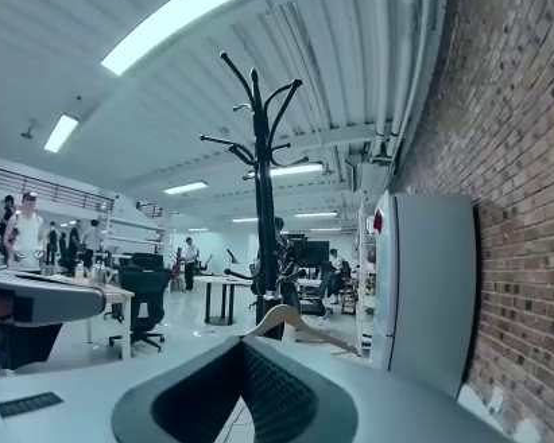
<question>Which is the closer of the two, the rack seen at (266, 195) or pixel (111, 197)? Answer in a sentence.</question>
<answer>The rack seen at (266, 195) is the nearer one.</answer>
<question>Which is the closer of the two, pixel (374, 167) or pixel (205, 224)? Answer in a sentence.</question>
<answer>Pixel (374, 167) is the nearer one.</answer>
<question>Which is the closer of the two, pixel (310, 309) or pixel (200, 269)? Answer in a sentence.</question>
<answer>Pixel (310, 309) is the nearer one.</answer>
<question>Which is the closer of the two, pixel (104, 181) or pixel (355, 61)? Answer in a sentence.</question>
<answer>Pixel (355, 61) is the nearer one.</answer>
